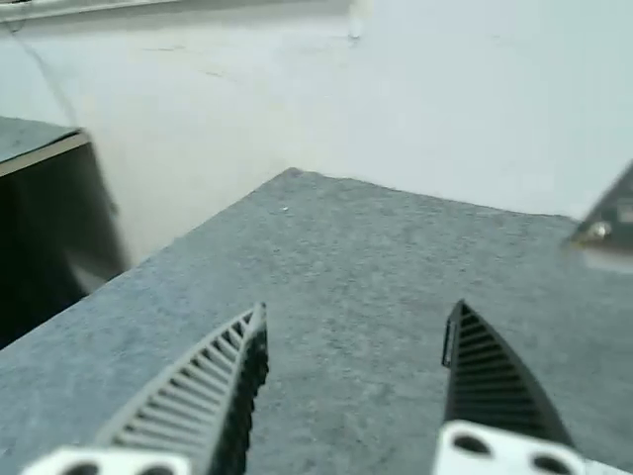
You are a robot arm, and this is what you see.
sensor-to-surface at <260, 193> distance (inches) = 24
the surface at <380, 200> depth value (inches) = 22
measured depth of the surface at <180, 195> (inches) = 34
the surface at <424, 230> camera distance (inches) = 19
